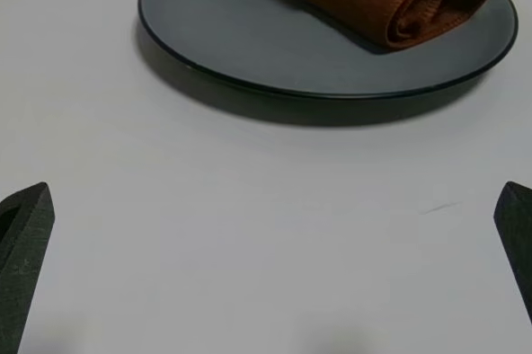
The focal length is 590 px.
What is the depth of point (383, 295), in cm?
23.2
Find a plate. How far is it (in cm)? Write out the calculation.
Pixel: (223, 17)
Edges: (138, 0), (501, 58)
Apparent size = sqrt((501 - 138)**2 + (58 - 0)**2) = 368 px
Real size ~ 21.6 cm
Distance = focal length * real size / apparent size = 590 * 21.6 / 368 = 34.6 cm
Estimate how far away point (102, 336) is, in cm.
21.6
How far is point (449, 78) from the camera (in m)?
0.319
